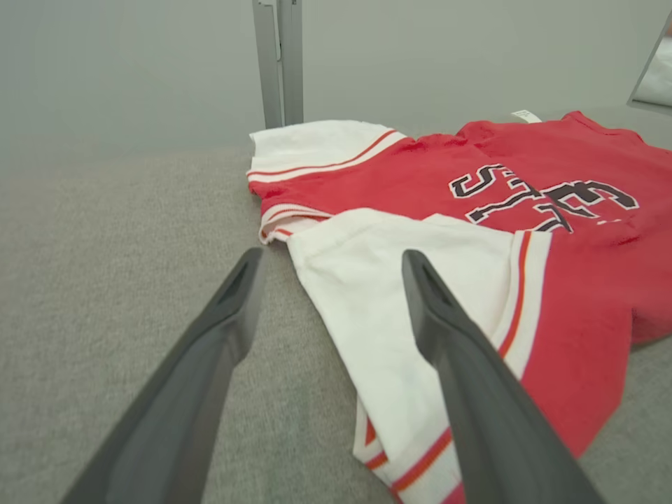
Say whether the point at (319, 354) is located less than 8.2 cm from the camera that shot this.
no
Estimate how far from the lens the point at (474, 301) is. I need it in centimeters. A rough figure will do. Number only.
17
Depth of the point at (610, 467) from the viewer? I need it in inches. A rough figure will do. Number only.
5
